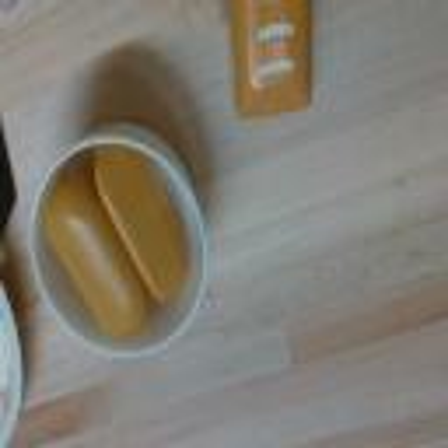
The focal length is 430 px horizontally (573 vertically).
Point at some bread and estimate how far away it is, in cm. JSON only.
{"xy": [271, 54], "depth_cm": 24.7}
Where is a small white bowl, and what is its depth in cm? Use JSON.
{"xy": [190, 264], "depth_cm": 29.6}
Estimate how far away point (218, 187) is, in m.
0.308
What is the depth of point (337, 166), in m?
0.303
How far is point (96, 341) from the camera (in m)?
0.289
